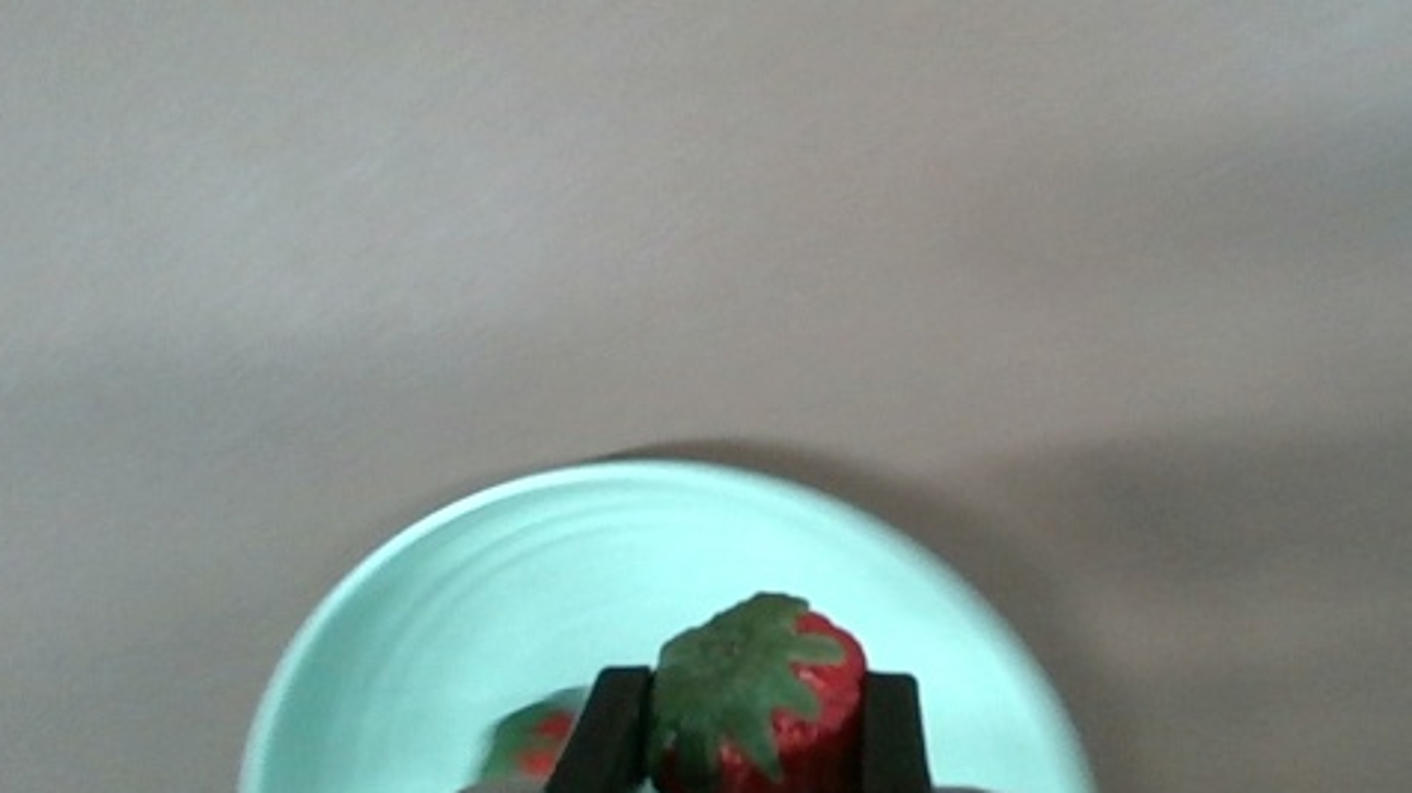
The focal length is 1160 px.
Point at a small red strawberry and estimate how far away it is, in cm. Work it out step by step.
Pixel: (753, 741)
Edges: (652, 721), (860, 727)
Size in pixels = √((860 - 652)² + (727 - 721)²) = 208 px
Real size ≈ 2.7 cm
Distance from the camera = focal length × real size / size in pixels = 1160 × 2.7 / 208 = 15.1 cm
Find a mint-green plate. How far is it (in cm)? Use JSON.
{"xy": [551, 577], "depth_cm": 27.6}
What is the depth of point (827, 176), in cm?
26.5
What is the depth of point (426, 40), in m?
0.269
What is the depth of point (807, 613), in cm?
16.1
